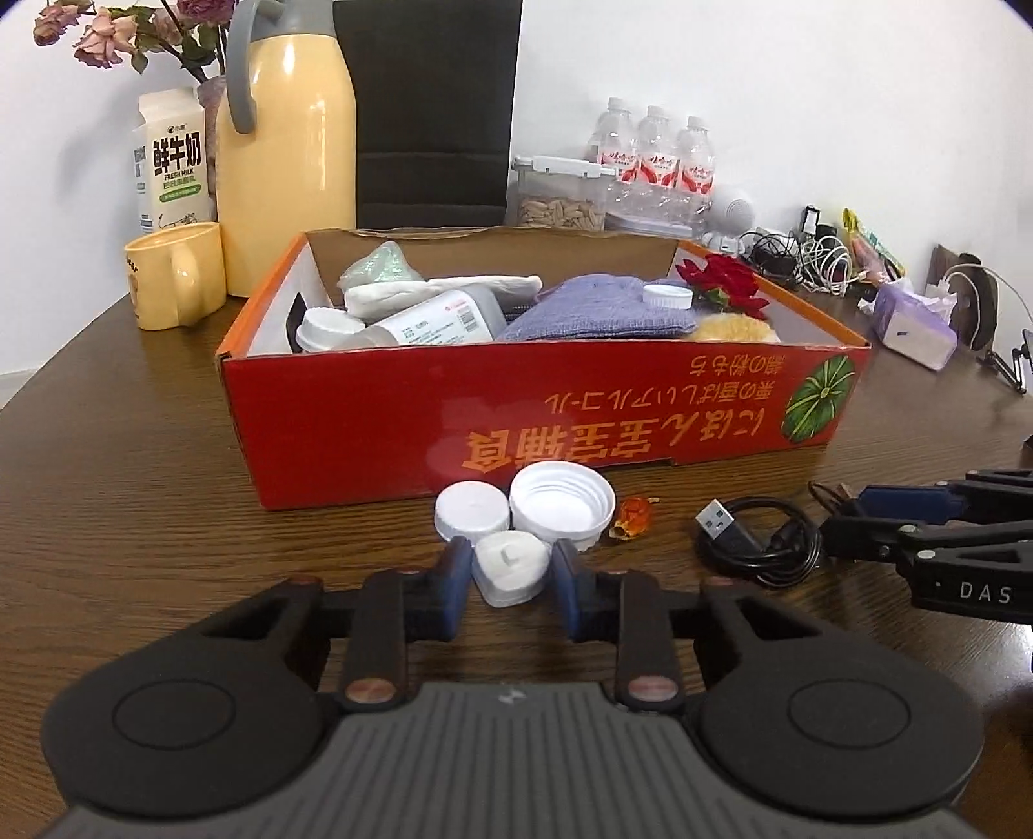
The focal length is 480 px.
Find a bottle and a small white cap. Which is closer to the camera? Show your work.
Bottle: at (420, 323), depth ≈ 20.7 cm
Small white cap: at (511, 568), depth ≈ 15.0 cm
Compare the depths: 15.0 < 20.7
Answer: small white cap
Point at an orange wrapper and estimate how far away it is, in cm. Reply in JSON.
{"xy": [633, 517], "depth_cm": 18.6}
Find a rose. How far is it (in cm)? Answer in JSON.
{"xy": [727, 281], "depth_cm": 26.0}
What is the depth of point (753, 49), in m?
0.516
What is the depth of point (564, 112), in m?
0.563
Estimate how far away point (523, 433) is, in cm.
19.0
